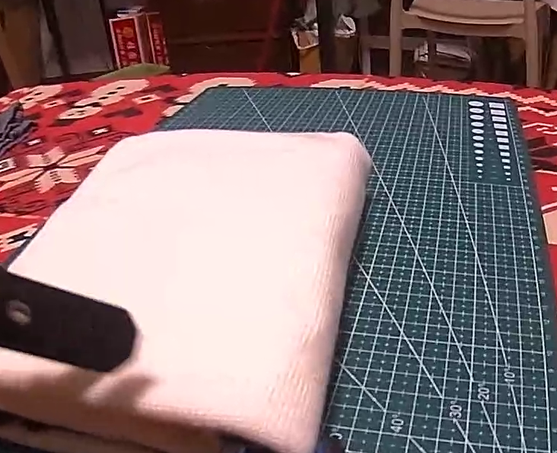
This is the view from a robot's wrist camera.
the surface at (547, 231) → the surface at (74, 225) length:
25 cm
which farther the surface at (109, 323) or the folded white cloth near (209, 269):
the folded white cloth near (209, 269)
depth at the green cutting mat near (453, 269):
27 cm
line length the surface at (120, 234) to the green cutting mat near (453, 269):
16 cm
